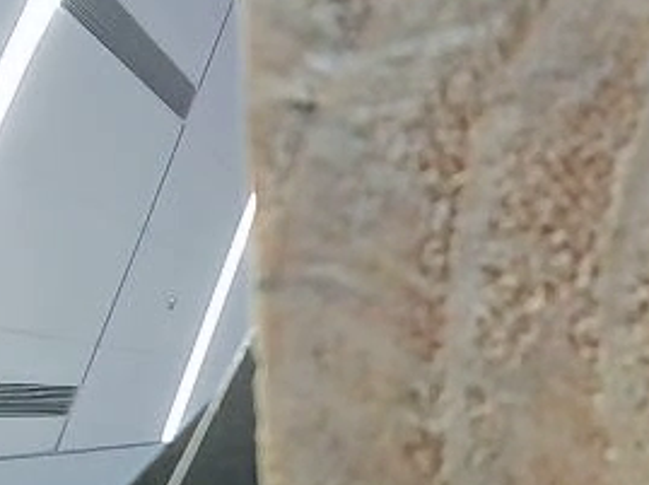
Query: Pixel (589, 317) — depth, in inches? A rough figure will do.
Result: That's 2in.
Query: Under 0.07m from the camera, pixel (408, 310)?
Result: Yep
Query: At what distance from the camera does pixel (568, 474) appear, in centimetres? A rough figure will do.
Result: 5cm, roughly.
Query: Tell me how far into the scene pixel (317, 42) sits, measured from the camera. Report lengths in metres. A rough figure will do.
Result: The camera is 0.06m from pixel (317, 42).
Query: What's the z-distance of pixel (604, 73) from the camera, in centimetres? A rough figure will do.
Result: 5cm from the camera.
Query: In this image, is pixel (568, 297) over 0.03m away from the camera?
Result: Yep
